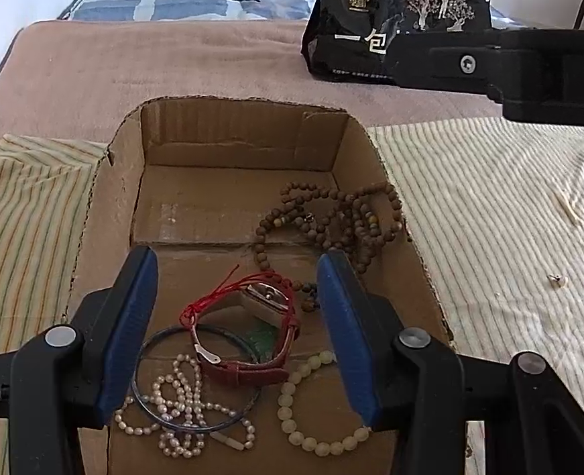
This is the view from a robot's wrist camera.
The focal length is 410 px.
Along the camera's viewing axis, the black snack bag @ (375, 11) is 40.5 cm out.
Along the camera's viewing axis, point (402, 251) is 23.3 cm out.
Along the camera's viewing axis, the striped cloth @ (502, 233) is 32.3 cm out.
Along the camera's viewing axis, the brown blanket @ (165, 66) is 42.9 cm out.
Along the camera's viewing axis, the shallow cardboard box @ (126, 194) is 26.0 cm out.
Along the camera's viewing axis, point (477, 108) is 45.9 cm out.
